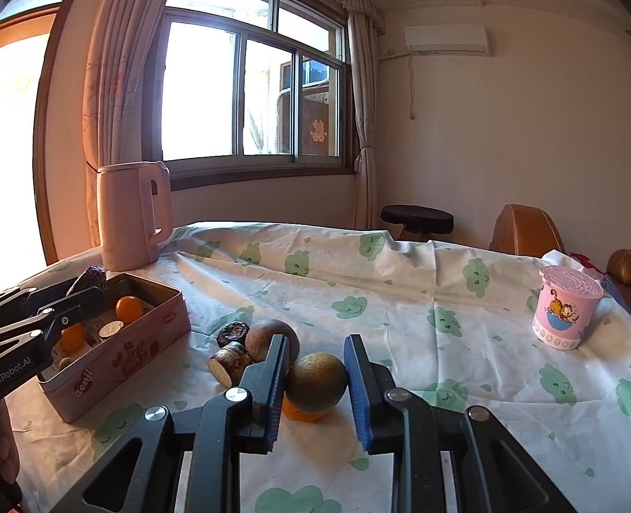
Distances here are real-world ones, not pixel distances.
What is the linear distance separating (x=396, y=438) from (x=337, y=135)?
244.1 centimetres

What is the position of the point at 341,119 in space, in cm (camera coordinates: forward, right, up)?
(218.1, 23.2, 121.6)

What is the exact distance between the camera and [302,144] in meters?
1.970

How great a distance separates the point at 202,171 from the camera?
52.43 inches

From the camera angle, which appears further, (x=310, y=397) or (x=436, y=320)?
(x=436, y=320)

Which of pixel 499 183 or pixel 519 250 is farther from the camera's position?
pixel 499 183

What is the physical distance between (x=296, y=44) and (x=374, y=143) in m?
1.257

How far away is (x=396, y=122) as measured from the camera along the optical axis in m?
2.293

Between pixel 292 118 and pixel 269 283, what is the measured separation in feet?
5.757

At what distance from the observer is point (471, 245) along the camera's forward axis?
2.162 metres

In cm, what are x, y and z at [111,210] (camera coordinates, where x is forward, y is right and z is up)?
(42.0, -40.2, 9.8)

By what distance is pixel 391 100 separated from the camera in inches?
88.48

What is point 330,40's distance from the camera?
1987mm

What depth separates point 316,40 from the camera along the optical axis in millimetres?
1877

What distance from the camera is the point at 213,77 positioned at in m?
1.256

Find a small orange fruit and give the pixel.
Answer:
(300, 413)

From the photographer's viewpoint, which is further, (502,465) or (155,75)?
(155,75)

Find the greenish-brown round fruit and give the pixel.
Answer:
(316, 388)

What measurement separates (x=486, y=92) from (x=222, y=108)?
6.939 feet
